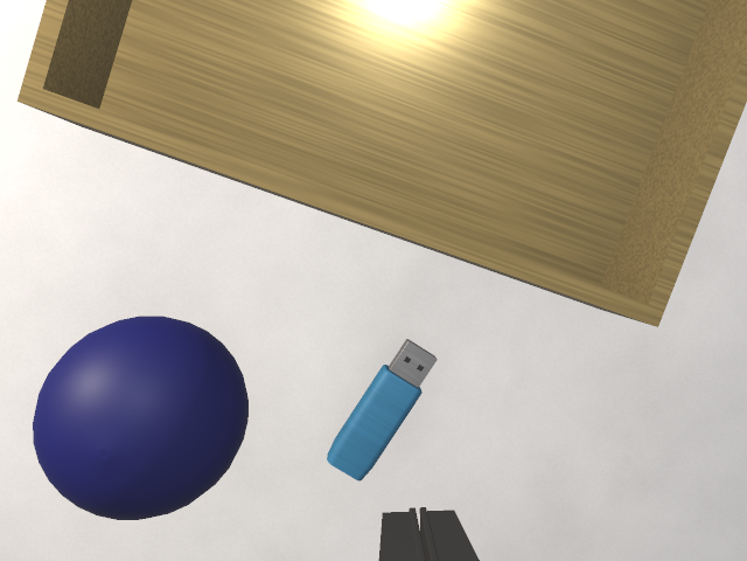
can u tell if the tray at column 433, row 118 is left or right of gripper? right
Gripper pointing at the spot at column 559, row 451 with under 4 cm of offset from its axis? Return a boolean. False
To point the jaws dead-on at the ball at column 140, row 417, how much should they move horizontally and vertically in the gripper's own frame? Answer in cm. left 6.3 and up 1.1
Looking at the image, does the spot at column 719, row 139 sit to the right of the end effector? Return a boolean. True
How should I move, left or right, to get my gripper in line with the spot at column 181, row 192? left
